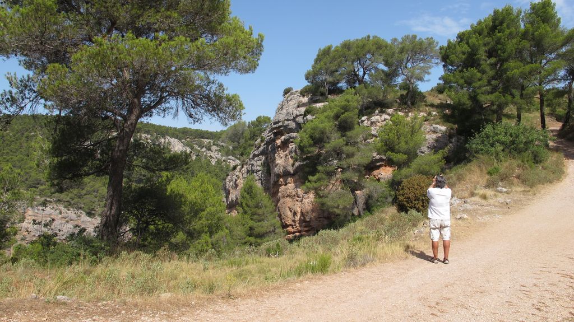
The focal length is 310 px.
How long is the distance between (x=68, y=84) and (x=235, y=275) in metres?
5.19

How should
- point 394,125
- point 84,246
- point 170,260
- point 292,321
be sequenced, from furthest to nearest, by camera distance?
point 394,125, point 170,260, point 84,246, point 292,321

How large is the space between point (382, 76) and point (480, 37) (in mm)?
8863

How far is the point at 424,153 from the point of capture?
21.6m

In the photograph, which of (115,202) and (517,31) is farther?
(517,31)

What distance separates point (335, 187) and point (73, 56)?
16809 mm

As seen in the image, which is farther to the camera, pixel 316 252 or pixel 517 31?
pixel 517 31

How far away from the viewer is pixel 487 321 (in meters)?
3.16

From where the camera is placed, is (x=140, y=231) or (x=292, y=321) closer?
(x=292, y=321)

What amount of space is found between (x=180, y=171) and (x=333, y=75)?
76.3 ft

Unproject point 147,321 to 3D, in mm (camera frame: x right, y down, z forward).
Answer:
(-1429, 1638, 3211)

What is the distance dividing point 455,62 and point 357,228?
17.0 meters

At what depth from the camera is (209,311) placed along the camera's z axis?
3578 millimetres

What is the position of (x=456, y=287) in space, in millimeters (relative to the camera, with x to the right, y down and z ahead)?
(2253, 1689, 4191)

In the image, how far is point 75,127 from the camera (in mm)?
8469

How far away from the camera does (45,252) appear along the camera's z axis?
19.9ft

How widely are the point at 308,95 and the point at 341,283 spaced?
1116 inches

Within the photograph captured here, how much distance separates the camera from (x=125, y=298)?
12.5 ft

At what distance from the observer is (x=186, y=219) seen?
1080 centimetres

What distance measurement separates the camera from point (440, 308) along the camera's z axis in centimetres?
354

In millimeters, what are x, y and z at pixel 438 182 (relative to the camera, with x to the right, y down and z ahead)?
(2738, 385, 5676)

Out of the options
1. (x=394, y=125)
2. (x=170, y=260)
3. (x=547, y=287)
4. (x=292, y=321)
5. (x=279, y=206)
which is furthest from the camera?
(x=279, y=206)

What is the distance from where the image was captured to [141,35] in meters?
8.39
